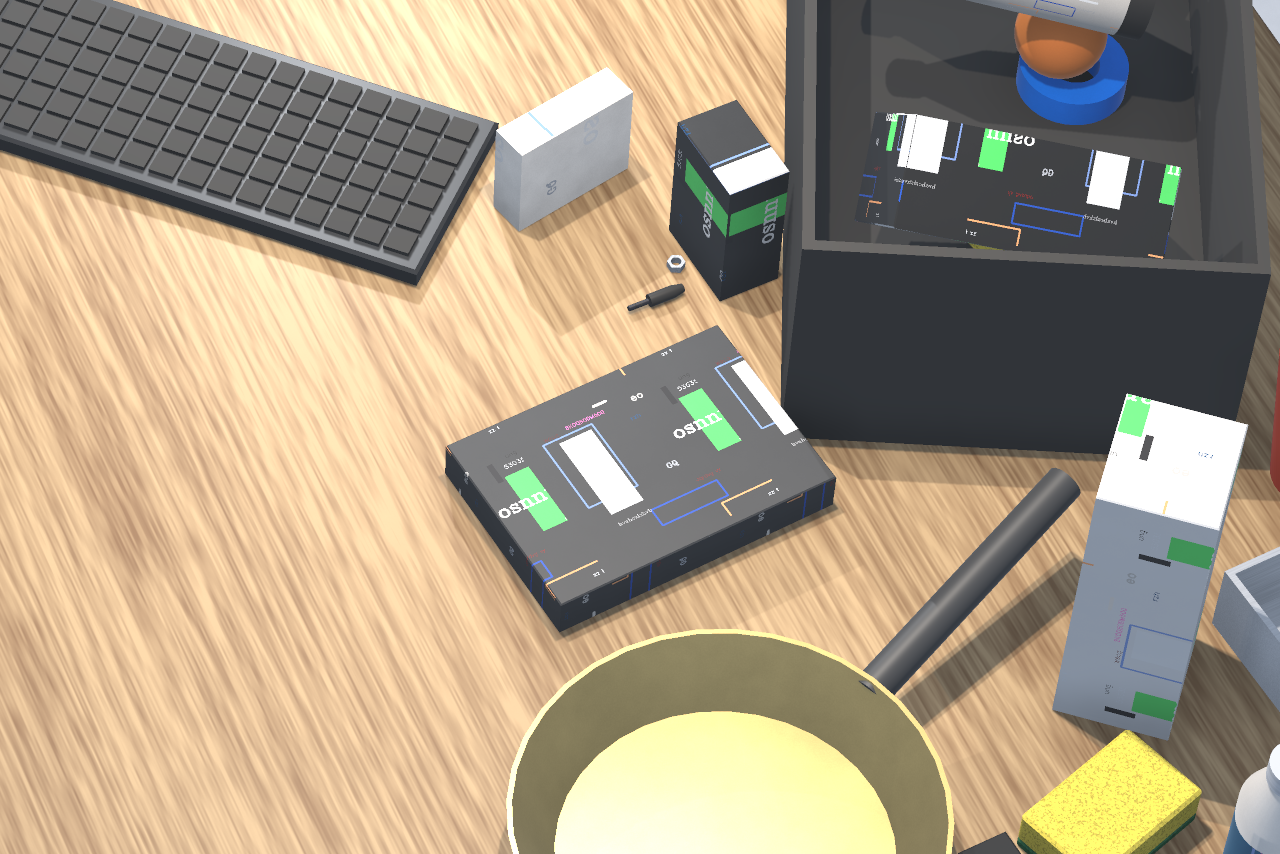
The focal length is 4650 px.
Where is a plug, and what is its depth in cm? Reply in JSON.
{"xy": [659, 296], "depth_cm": 275.1}
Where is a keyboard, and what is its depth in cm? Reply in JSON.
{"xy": [235, 132], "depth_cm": 280.5}
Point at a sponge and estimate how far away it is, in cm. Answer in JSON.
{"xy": [1113, 805], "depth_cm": 252.0}
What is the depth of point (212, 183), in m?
2.776
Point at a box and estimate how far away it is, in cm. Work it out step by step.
Pixel: (728, 200)
Edge pixels: (721, 300), (737, 101)
Span in the image = √((737 - 721)² + (300 - 101)²) = 200 px
True span ≈ 12.0 cm
Distance from the camera = focal length · true span / span in the image = 4650 · 12.0 / 200 = 279.0 cm
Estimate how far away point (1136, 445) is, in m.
2.457
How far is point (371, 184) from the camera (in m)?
2.781
